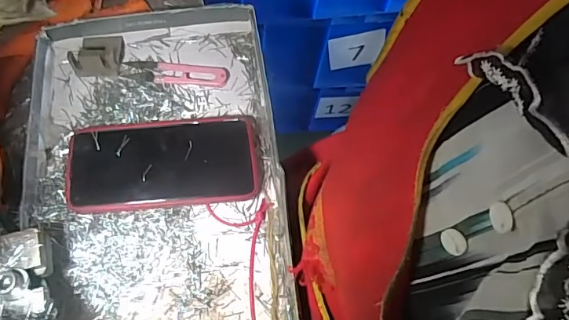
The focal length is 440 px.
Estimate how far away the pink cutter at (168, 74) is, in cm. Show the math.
Opposite edges: (120, 69), (229, 78)
True size across the line of sight ≈ 10.7 cm
Apparent size = √((229 − 120)² + (78 − 69)²) = 109 px
Depth = focal length × true size ÷ apparent size = 440 × 10.7 ÷ 109 = 43.2 cm
